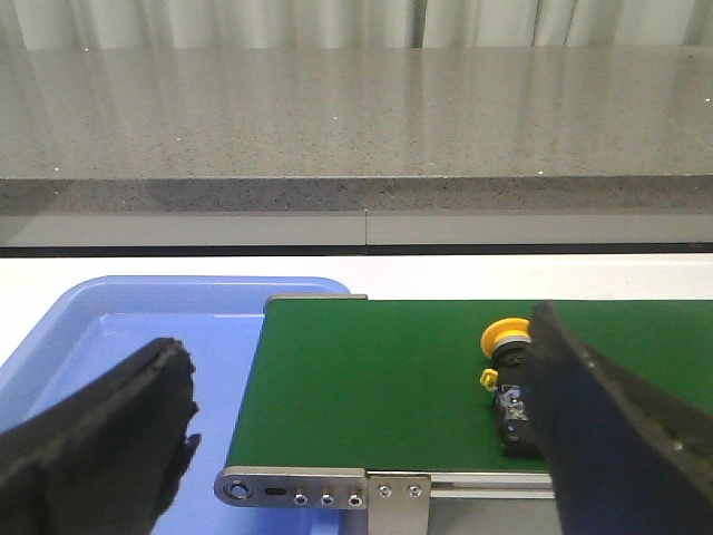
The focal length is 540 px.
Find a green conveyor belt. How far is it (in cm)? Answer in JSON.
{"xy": [362, 383], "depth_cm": 34.5}
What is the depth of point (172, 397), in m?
0.099
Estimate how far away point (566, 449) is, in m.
0.095
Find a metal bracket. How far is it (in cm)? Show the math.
Pixel: (399, 496)
Edge pixels: (369, 503), (429, 503)
Size in pixels = 429 − 369 = 60 px
Real size ≈ 3.3 cm
Distance = focal length × real size / size in pixels = 540 × 3.3 / 60 = 29.7 cm
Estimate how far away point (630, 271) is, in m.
0.566
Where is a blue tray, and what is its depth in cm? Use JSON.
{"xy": [107, 317], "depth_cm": 51.0}
